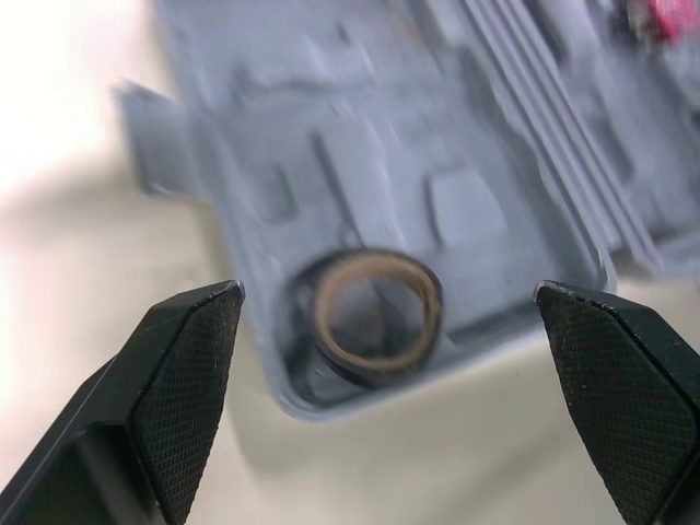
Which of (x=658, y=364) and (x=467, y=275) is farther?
(x=467, y=275)

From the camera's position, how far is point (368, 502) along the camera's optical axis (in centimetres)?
12.8

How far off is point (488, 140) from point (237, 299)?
11.7 centimetres

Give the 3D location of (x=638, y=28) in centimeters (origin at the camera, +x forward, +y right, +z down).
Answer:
(18.6, 12.5, -10.1)

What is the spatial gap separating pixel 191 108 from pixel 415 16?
9.9 centimetres

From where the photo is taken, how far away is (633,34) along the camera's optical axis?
0.19 metres

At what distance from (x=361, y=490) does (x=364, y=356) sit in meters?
0.04

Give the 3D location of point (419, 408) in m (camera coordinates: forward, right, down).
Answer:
(0.136, 0.022, 0.046)

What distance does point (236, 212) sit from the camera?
146mm

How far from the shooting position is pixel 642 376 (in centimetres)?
6.5

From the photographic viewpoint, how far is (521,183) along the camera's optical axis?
0.16 m

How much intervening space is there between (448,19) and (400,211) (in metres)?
0.09

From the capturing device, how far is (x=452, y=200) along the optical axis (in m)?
0.16

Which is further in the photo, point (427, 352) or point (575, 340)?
point (427, 352)

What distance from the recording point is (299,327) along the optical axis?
13.5 cm

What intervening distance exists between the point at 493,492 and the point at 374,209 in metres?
0.10

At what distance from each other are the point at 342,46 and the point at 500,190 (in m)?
0.09

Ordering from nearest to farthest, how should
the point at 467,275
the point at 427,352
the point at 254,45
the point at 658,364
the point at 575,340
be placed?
the point at 658,364, the point at 575,340, the point at 427,352, the point at 467,275, the point at 254,45

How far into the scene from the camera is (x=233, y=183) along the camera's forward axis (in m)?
0.15

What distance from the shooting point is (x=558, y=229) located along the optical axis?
0.16 metres

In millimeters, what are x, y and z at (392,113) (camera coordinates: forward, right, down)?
(167, 16, -58)

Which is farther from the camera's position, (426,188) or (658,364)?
(426,188)

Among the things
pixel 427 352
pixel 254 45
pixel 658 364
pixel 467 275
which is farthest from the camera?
pixel 254 45
